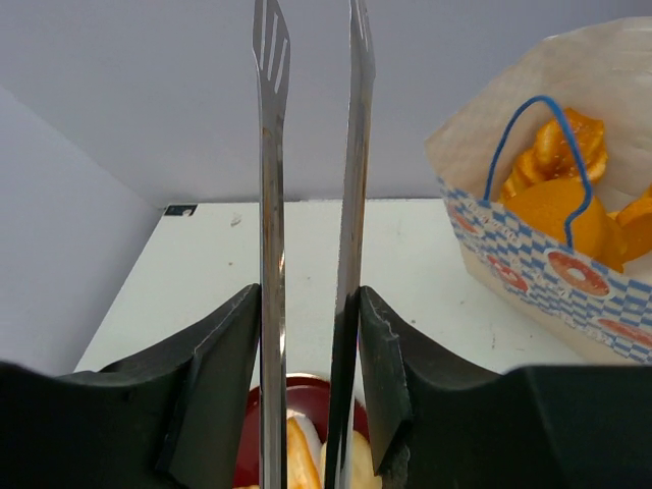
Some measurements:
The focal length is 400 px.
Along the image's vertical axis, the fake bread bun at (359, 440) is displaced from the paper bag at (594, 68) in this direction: down.
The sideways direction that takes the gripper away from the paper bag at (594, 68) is left.
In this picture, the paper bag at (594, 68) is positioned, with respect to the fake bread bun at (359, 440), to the right.
